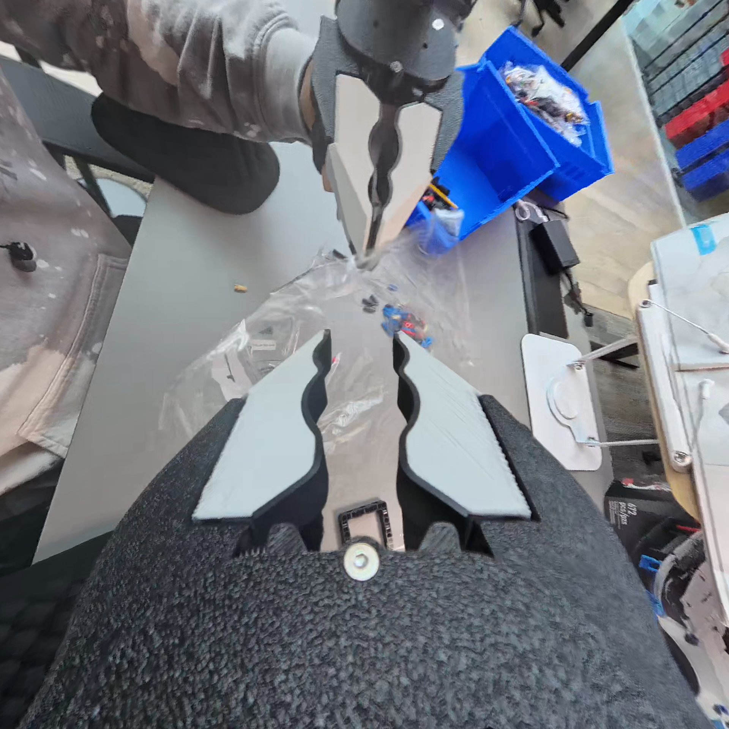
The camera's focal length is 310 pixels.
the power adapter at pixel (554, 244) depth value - 603 mm
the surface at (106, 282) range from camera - 311 mm
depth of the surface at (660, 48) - 3870 mm
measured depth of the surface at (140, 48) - 259 mm
